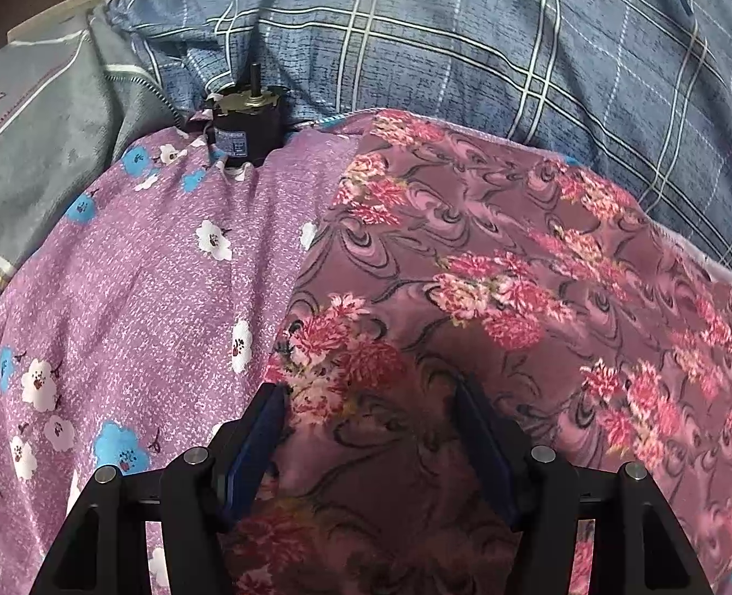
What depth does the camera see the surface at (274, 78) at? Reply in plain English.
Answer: About 22.3 cm from the camera.
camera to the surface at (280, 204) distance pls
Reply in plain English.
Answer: It's about 17.9 cm away.
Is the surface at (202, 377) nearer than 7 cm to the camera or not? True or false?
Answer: false
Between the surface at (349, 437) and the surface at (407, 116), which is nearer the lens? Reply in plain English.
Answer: The surface at (349, 437) is nearer.
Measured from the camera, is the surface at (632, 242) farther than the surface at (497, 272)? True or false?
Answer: true
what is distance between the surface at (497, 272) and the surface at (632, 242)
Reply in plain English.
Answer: My estimate is 14.2 cm.
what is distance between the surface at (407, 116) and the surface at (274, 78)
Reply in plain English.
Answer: Straight line: 11.5 cm.
